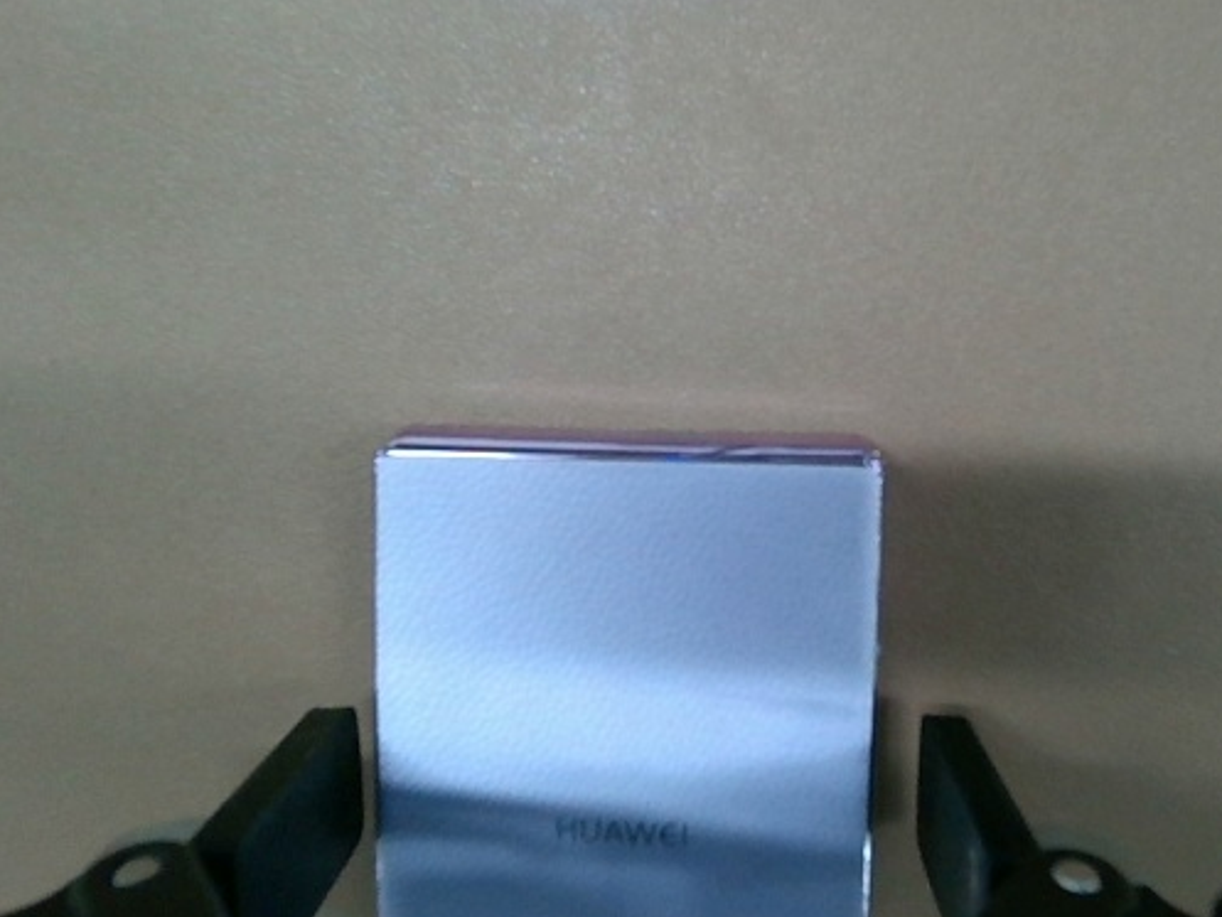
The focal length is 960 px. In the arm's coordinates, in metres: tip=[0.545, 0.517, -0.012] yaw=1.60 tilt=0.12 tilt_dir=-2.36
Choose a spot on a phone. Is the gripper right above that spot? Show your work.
Phone: at (628, 704)
Where the gripper would land: (649, 738)
Offset right in the picture ≈ 0.000 m
Offset up in the picture ≈ 0.014 m
Picture right, in the arm's axes = (cos(yaw), sin(yaw)) = (cos(1.60), sin(1.60)) = (-0.029, 1.000)
Picture up, in the arm's axes = (-sin(yaw), cos(yaw)) = (-1.000, -0.029)
Move = offset right × picture right + offset up × picture up = 0.000 × (-0.029, 1.000) + 0.014 × (-1.000, -0.029) = (-0.014, 0.000) m
Goal = tip + move = (0.545, 0.517) + (-0.014, 0.000) = (0.531, 0.517) m
Distance to move = √((-0.014)² + 0.000²) = 0.014 m
Lined up (within 0.02 m)? 0.014 < 0.02, so yes
